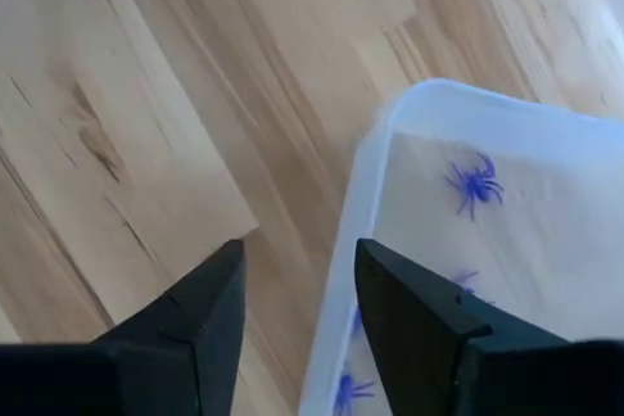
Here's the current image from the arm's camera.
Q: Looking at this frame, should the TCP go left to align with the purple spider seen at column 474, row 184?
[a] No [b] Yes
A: [a] No
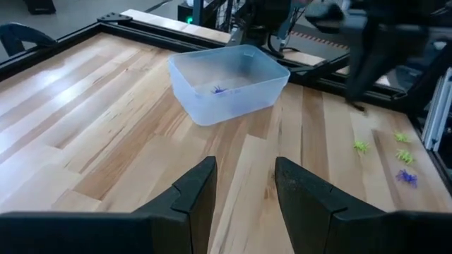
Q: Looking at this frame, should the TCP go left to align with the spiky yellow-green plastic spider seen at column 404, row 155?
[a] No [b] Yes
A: [a] No
